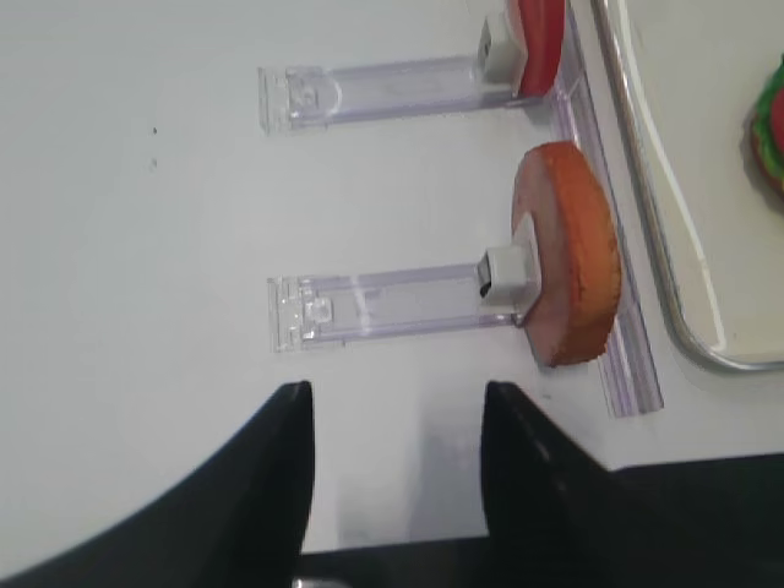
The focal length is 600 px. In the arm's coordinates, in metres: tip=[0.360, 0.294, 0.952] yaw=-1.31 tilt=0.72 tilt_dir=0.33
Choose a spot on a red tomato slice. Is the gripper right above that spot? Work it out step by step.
Red tomato slice: pixel (540, 36)
Spot straight below the gripper: (412, 449)
Error right in the image ≈ 0.065 m
Error up in the image ≈ 0.186 m
Image right, in the arm's axes = (cos(yaw), sin(yaw)) = (cos(-1.31), sin(-1.31)) = (0.258, -0.966)
Image up, in the arm's axes = (-sin(yaw), cos(yaw)) = (0.966, 0.258)
Move = error right × image right + error up × image up = 0.065 × (0.258, -0.966) + 0.186 × (0.966, 0.258) = (0.196, -0.015) m
Goal = tip + move = (0.360, 0.294) + (0.196, -0.015) = (0.556, 0.279) m
Length of the move = √(0.196² + (-0.015)²) = 0.197 m
Lined up (within 0.02 m)? 0.197 ≥ 0.02, so no
